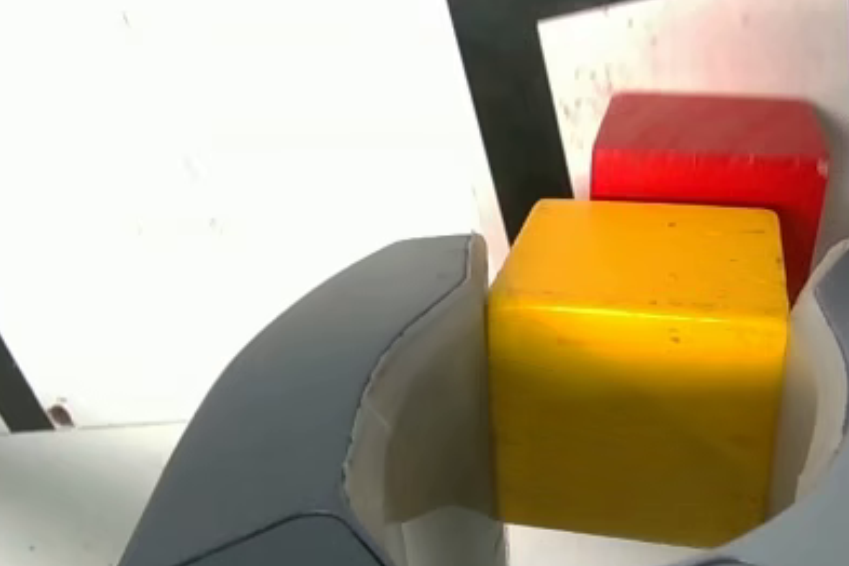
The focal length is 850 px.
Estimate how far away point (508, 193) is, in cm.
19.9
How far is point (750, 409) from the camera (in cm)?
10.6
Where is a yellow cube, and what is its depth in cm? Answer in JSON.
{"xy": [634, 312], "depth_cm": 10.6}
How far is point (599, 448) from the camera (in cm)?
11.5
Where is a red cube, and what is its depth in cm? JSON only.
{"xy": [720, 150], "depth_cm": 14.3}
